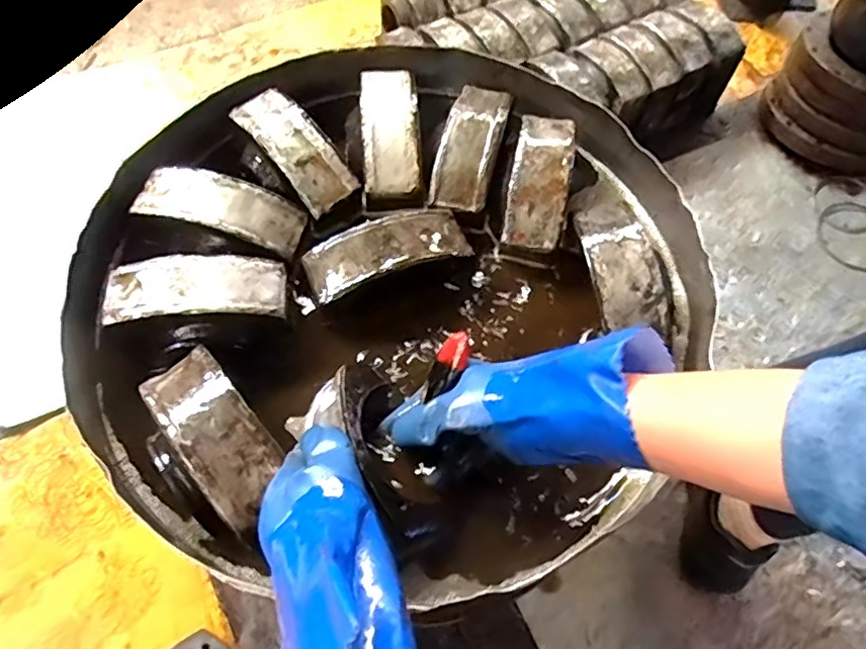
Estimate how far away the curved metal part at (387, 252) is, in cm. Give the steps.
Edges: (306, 278), (459, 226)
Actual size ≈ 15.8 cm
Size in the image = √((459 − 306)² + (278 − 226)²) = 162 px
Focal length ≈ 600 px
Depth = focal length × actual size / size in the image = 600 × 15.8 / 162 = 58.5 cm
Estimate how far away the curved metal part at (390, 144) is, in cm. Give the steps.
Edges: (383, 71), (390, 202)
Actual size ≈ 14.4 cm
Size in the image = √((390 − 383)² + (202 − 71)²) = 131 px
Depth = focal length × actual size / size in the image = 600 × 14.4 / 131 = 66.0 cm
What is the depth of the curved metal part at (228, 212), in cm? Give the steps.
Edges: (144, 183), (304, 230)
Actual size ≈ 16.6 cm
Size in the image = √((304 − 144)² + (230 − 183)²) = 167 px
Depth = focal length × actual size / size in the image = 600 × 16.6 / 167 = 59.6 cm
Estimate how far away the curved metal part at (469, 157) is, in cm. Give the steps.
Edges: (484, 88), (452, 210)
Actual size ≈ 13.5 cm
Size in the image = √((484 − 452)² + (210 − 88)²) = 126 px
Depth = focal length × actual size / size in the image = 600 × 13.5 / 126 = 64.3 cm
